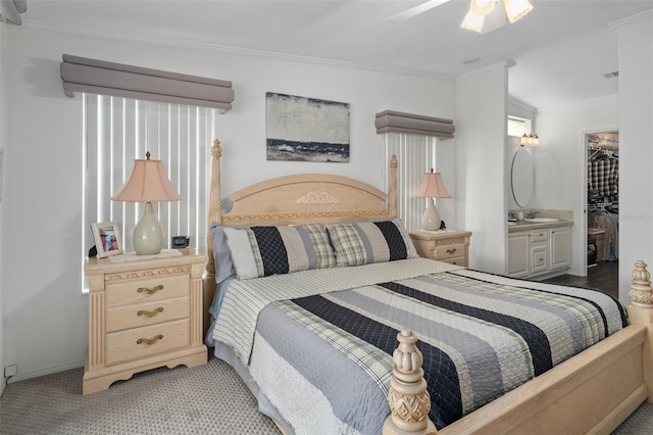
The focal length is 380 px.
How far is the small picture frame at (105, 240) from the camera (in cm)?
256.8
